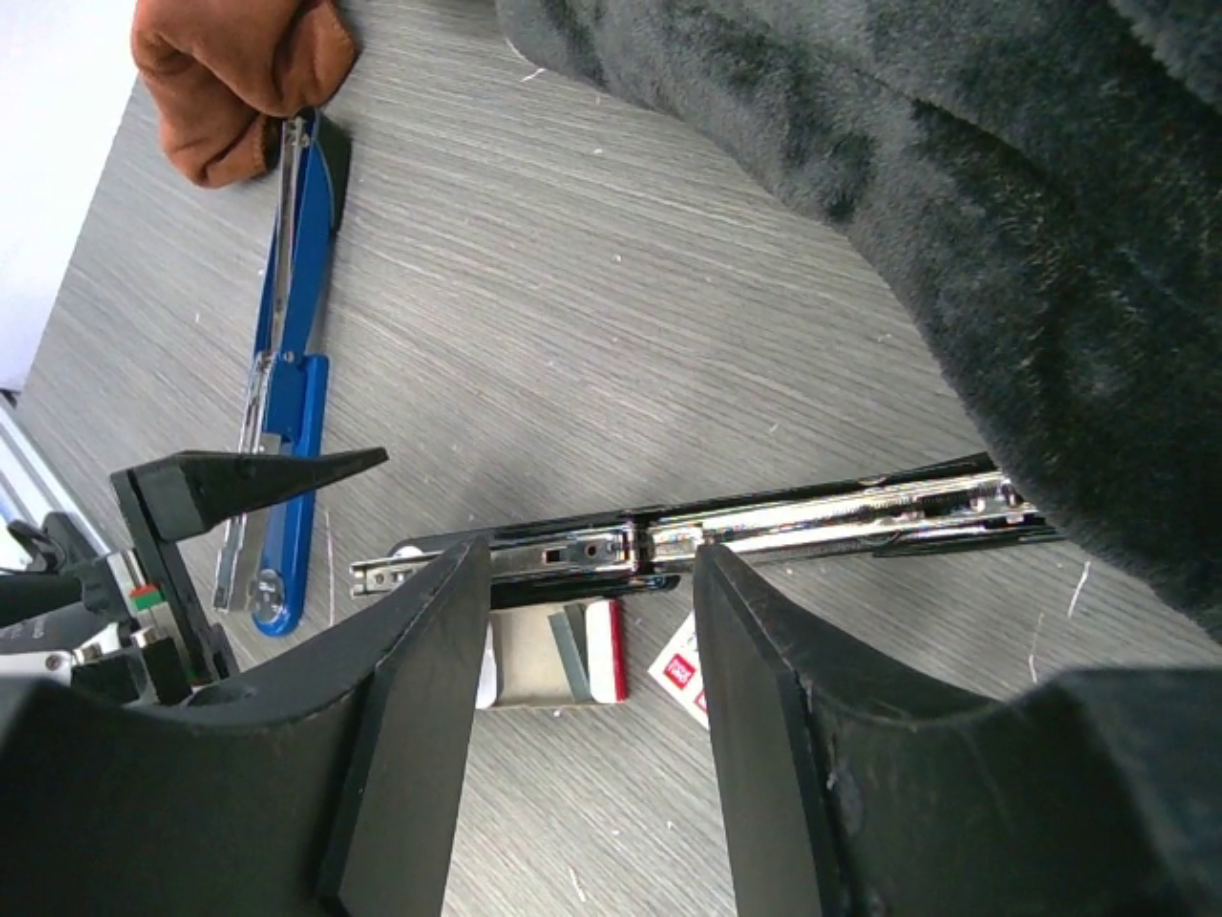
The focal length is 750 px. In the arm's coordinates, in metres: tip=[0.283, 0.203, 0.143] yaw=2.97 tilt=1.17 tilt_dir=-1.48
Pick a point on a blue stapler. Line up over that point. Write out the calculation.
Blue stapler: pixel (264, 553)
Spot straight below the gripper: (792, 590)
Offset right in the image: about -0.279 m
Offset up in the image: about 0.028 m
Image right, in the arm's axes = (cos(yaw), sin(yaw)) = (cos(2.97), sin(2.97)) = (-0.985, 0.171)
Image up, in the arm's axes = (-sin(yaw), cos(yaw)) = (-0.171, -0.985)
Move = offset right * image right + offset up * image up = -0.279 * (-0.985, 0.171) + 0.028 * (-0.171, -0.985) = (0.270, -0.075) m
New position = tip + move = (0.283, 0.203) + (0.270, -0.075) = (0.553, 0.128) m
Distance to move = sqrt(0.270^2 + (-0.075)^2) = 0.280 m
Lined up before moving (within 0.02 m)? 0.280 >= 0.02, so no
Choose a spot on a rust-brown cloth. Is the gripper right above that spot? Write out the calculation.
Rust-brown cloth: pixel (231, 67)
Spot straight below the gripper: (792, 590)
Offset right in the image: about -0.265 m
Offset up in the image: about 0.281 m
Image right, in the arm's axes = (cos(yaw), sin(yaw)) = (cos(2.97), sin(2.97)) = (-0.985, 0.171)
Image up, in the arm's axes = (-sin(yaw), cos(yaw)) = (-0.171, -0.985)
Move = offset right * image right + offset up * image up = -0.265 * (-0.985, 0.171) + 0.281 * (-0.171, -0.985) = (0.213, -0.322) m
New position = tip + move = (0.283, 0.203) + (0.213, -0.322) = (0.496, -0.119) m
Distance to move = sqrt(0.213^2 + (-0.322)^2) = 0.386 m
Lined up (within 0.02 m)? 0.386 >= 0.02, so no
